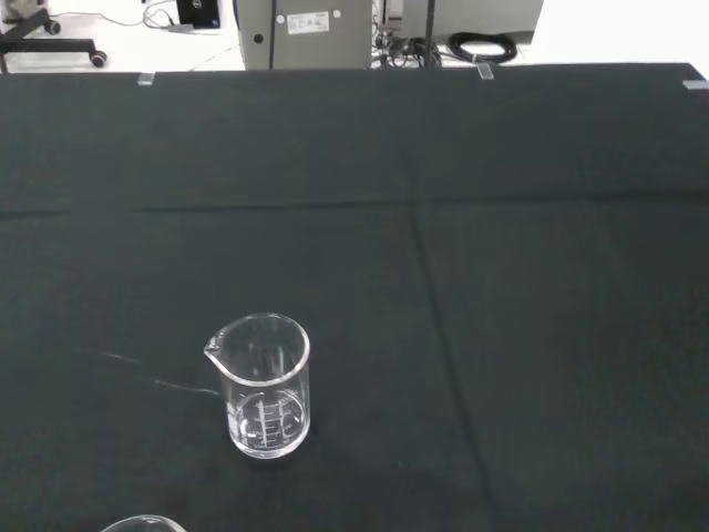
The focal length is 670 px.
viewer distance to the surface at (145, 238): 72.1 centimeters
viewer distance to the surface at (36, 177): 79.9 centimeters
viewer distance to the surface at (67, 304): 64.6 centimeters
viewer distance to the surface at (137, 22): 274.0 centimeters
